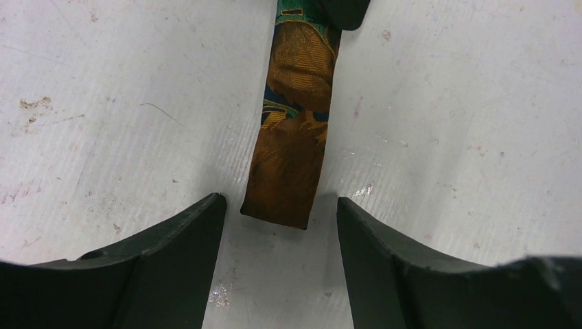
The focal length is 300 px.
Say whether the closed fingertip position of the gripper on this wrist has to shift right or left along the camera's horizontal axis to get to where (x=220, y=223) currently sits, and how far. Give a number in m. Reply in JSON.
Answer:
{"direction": "left", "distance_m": 0.027}

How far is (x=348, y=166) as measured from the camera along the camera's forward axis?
0.511 ft

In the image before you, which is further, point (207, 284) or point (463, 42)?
point (463, 42)

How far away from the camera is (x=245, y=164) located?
0.154 metres

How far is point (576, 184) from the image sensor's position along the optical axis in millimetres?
160

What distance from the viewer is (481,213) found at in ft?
0.519

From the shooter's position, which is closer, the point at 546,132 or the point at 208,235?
the point at 208,235

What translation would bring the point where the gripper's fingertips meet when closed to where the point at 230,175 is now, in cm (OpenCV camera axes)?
(-2.5, -1.3, 0.4)

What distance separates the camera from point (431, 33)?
157 mm

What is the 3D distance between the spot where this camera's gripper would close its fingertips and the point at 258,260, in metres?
0.033

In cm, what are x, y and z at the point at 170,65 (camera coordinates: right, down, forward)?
(-6.1, -5.3, 15.3)

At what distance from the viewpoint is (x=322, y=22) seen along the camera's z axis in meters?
0.139

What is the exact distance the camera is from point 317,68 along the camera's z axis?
13.9 cm

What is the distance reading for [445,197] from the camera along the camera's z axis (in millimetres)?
157

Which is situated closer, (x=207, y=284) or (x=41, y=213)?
(x=207, y=284)

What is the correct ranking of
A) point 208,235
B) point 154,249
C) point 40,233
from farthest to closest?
point 40,233 > point 208,235 > point 154,249

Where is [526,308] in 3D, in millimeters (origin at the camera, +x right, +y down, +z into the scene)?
(27, 16, 33)

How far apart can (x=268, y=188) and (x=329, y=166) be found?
0.130 ft

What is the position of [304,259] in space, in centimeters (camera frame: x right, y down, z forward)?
(0.8, 4.8, 15.5)

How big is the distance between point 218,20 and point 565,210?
0.696 ft

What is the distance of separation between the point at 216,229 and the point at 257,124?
2.23 inches

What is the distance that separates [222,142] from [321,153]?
0.053 m

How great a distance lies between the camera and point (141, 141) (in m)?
0.152

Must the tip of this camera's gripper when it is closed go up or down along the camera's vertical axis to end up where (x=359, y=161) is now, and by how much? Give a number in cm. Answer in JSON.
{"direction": "up", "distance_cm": 2.0}

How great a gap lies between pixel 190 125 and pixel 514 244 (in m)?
0.184

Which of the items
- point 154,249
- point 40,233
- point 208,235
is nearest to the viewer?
point 154,249
